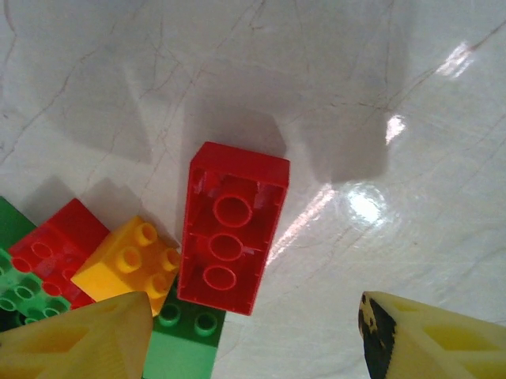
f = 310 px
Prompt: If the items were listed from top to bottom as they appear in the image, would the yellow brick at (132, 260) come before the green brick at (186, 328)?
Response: yes

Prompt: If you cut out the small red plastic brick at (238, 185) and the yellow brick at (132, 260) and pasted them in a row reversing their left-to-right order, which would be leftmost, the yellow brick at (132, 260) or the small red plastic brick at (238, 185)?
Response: the small red plastic brick

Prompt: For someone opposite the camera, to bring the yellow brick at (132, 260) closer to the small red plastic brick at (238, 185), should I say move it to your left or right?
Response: left

